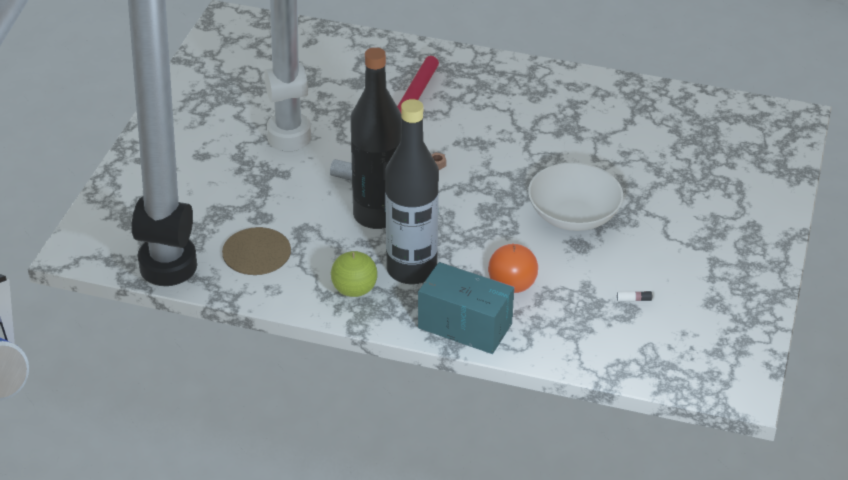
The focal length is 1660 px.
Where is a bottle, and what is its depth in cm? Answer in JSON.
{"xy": [411, 202], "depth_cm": 234.0}
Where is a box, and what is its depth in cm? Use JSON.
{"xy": [465, 307], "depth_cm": 230.5}
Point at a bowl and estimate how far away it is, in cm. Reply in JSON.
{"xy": [575, 196], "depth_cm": 259.0}
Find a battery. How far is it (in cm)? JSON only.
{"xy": [634, 296], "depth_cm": 241.4}
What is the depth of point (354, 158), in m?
2.468
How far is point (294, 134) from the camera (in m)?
2.653
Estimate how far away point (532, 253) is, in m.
2.415
